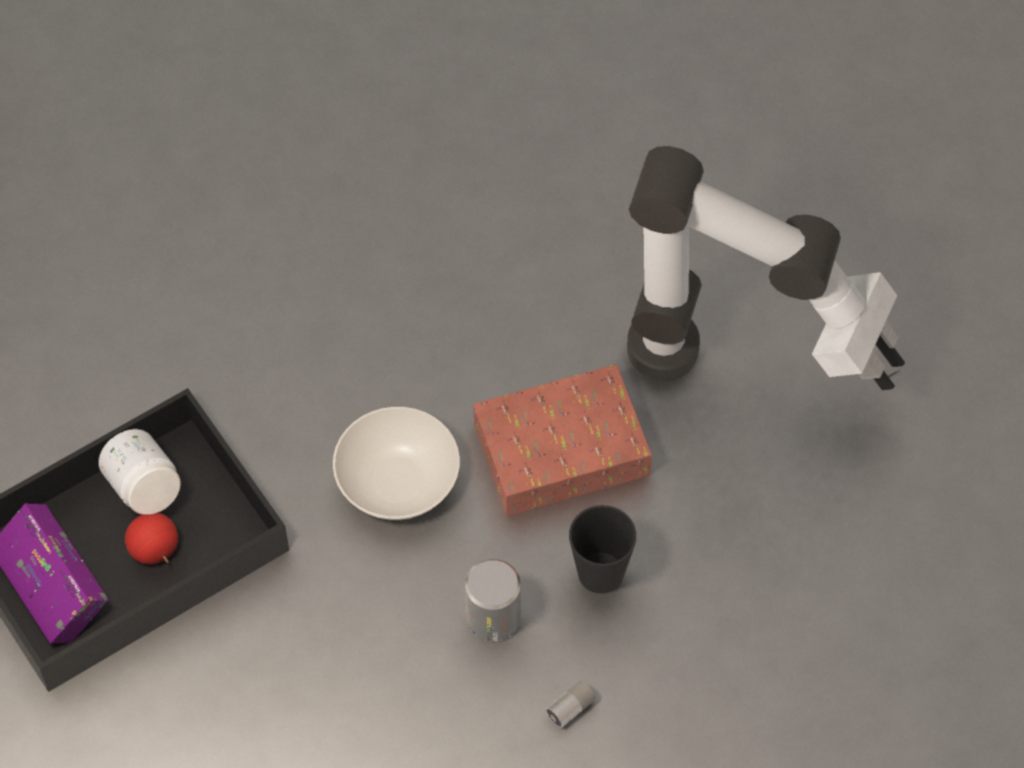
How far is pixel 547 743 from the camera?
12.322ft

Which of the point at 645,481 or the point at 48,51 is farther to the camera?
the point at 48,51

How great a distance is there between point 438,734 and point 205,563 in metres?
0.410

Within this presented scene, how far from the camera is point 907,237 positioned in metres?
4.148

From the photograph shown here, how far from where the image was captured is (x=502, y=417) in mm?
3933

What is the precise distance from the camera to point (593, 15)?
435.4 cm

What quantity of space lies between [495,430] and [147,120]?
30.61 inches

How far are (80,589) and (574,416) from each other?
28.31 inches

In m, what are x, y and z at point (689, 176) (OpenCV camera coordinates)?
(0.231, -0.270, 3.682)

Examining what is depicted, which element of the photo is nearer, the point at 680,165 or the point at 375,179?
the point at 680,165

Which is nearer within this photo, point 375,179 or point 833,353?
point 833,353

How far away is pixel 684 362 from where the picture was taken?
4.007 m

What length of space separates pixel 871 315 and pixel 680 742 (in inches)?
25.10

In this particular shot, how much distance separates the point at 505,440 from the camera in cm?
391.5

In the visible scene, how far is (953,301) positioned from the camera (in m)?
4.093

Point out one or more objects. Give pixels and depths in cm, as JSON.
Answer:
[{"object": "box", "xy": [562, 439], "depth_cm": 391.5}, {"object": "battery", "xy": [570, 703], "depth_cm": 374.9}]

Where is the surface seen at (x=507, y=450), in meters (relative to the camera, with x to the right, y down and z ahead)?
(-0.006, 0.092, 3.907)

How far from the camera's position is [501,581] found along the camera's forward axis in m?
3.753
